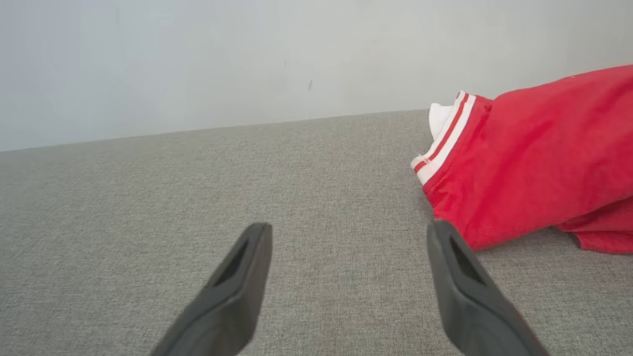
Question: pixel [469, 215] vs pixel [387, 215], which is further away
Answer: pixel [387, 215]

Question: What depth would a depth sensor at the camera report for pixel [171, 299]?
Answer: roughly 0.225 m

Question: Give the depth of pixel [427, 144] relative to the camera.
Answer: roughly 0.327 m

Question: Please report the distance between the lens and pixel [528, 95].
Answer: roughly 0.239 m

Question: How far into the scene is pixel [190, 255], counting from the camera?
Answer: roughly 0.253 m

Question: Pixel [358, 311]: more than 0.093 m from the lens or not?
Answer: yes

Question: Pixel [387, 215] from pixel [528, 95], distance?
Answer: roughly 0.120 m

